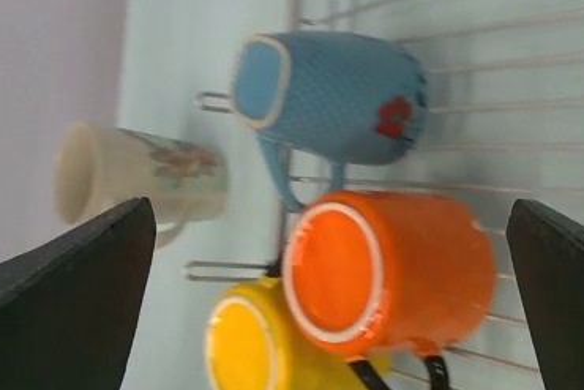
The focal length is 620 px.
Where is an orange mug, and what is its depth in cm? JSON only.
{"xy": [385, 269], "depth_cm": 28.9}
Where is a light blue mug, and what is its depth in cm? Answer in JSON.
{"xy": [336, 95], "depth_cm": 33.6}
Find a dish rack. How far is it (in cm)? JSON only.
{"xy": [554, 5], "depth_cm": 37.8}
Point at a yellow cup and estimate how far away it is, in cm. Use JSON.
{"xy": [273, 376], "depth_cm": 33.6}
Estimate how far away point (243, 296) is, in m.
0.360
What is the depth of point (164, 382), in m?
0.650
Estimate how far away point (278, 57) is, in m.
0.329
